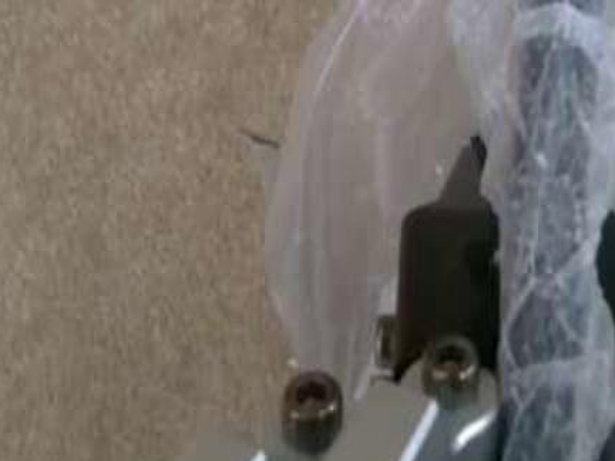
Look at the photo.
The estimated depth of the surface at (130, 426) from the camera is 35.4 cm.
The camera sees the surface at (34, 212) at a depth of 37.6 cm.
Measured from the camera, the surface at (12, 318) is 36.6 cm away.
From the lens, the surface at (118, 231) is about 37.3 cm away.
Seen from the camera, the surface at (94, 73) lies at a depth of 39.1 cm.
